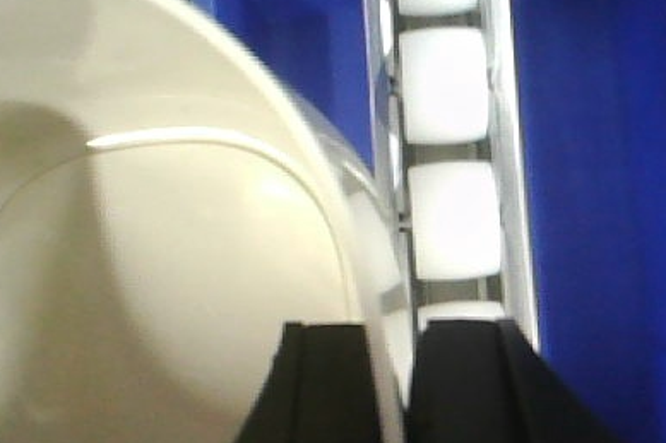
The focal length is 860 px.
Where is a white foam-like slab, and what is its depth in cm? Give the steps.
Pixel: (445, 86)
Endpoints: (442, 27), (448, 142)
Span in the image = √((448 − 442)² + (142 − 27)²) = 115 px
True span ≈ 2.9 cm
Distance = focal length × true span ÷ span in the image = 860 × 2.9 ÷ 115 = 21.7 cm
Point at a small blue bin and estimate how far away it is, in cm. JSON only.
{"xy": [632, 269], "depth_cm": 70.9}
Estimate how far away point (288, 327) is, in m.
0.108
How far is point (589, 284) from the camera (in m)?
0.720
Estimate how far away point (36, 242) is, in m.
0.179
